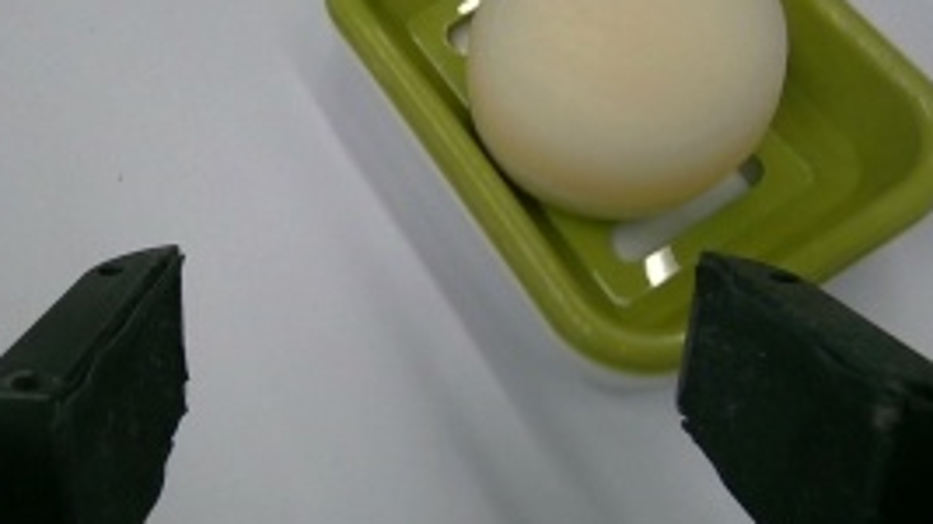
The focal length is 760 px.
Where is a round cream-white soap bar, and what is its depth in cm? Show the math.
Pixel: (630, 22)
Opposite edges: (469, 64), (784, 64)
Size in pixels = 784 − 469 = 315 px
True size ≈ 6.2 cm
Distance from the camera = focal length × true size / size in pixels = 760 × 6.2 / 315 = 15.0 cm
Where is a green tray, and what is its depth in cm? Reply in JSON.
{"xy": [850, 165], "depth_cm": 17.1}
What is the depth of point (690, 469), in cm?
16.6
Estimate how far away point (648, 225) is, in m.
0.18
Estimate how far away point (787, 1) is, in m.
0.17
